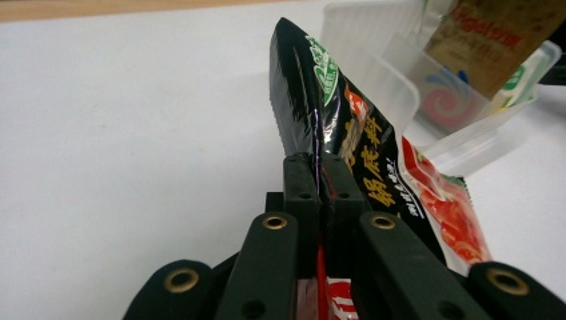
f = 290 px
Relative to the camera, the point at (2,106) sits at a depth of 0.230 metres.
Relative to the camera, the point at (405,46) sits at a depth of 0.304 metres.
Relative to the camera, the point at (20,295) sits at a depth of 0.157 metres.
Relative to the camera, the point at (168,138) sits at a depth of 0.243 metres.
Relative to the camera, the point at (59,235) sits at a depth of 0.179 metres.
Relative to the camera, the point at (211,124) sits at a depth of 0.262 metres.
